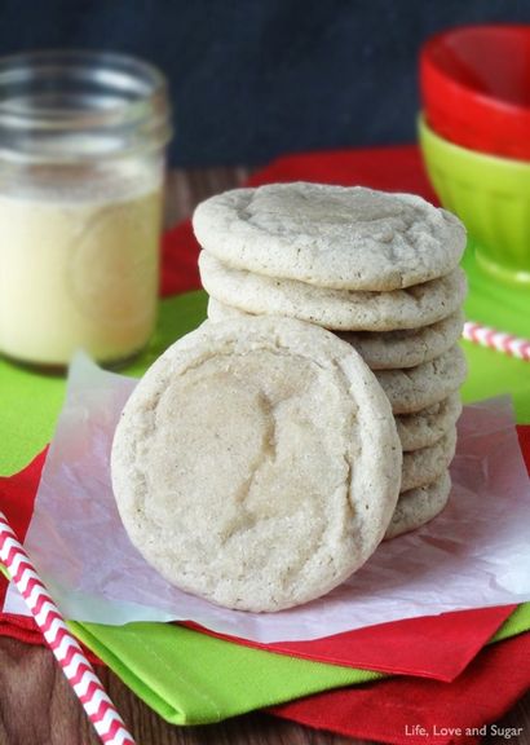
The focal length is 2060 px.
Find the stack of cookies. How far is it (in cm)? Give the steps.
Location: (357, 302)
Edges: (261, 188), (455, 444)
Span in the image = sqrt((455 - 261)**2 + (444 - 188)**2) = 321 px
Actual span ~ 9.2 cm
Distance from the camera = focal length * actual span / span in the image = 2060 * 9.2 / 321 = 59.0 cm
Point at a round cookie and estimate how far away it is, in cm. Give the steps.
Location: (256, 462)
Edges: (210, 599), (308, 325)
Span in the image = sqrt((308 - 210)**2 + (599 - 325)**2) = 291 px
Actual span ~ 8.1 cm
Distance from the camera = focal length * actual span / span in the image = 2060 * 8.1 / 291 = 57.3 cm
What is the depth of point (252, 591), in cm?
56.6
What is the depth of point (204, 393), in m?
0.585
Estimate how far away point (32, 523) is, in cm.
60.5
